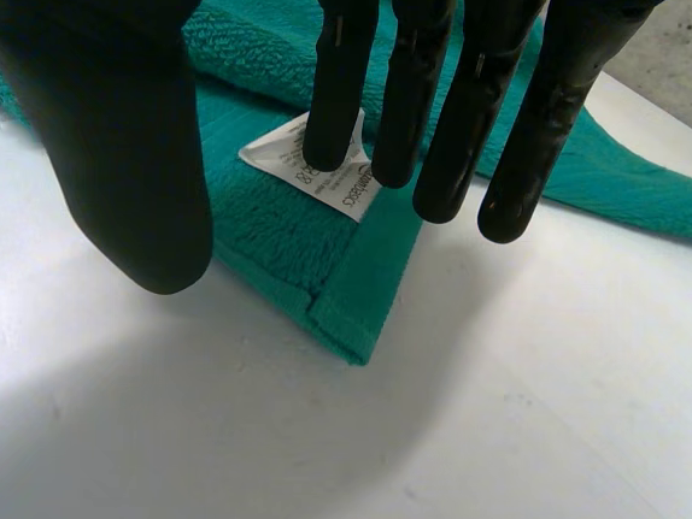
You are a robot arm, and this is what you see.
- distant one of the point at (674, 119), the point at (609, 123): point at (674, 119)
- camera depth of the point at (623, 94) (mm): 522
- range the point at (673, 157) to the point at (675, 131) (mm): 84
